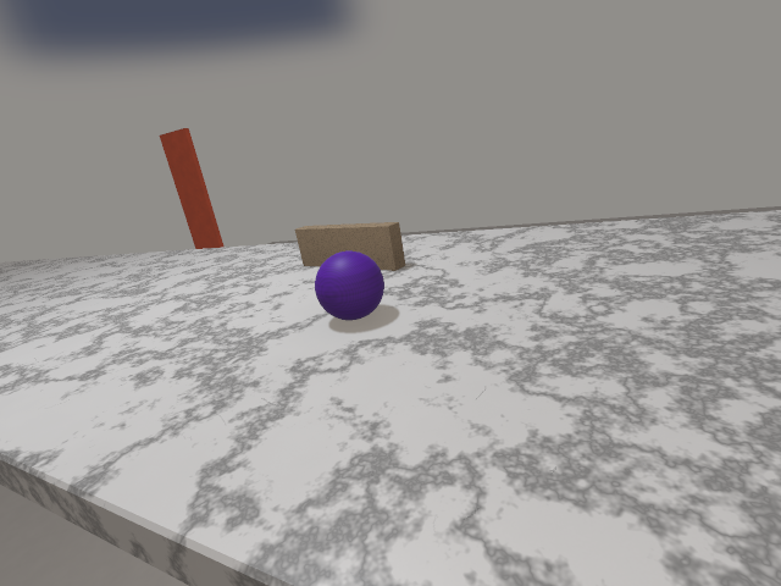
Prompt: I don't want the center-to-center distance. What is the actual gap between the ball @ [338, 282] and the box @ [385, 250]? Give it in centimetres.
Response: 10.2

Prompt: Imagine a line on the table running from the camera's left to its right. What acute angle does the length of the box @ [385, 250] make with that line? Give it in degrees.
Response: 38

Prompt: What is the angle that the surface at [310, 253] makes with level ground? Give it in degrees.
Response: 90

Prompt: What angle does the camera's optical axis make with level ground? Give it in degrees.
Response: 18

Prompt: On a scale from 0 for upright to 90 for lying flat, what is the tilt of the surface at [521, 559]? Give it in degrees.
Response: 90

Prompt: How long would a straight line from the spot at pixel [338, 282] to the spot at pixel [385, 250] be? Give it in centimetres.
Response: 16.1

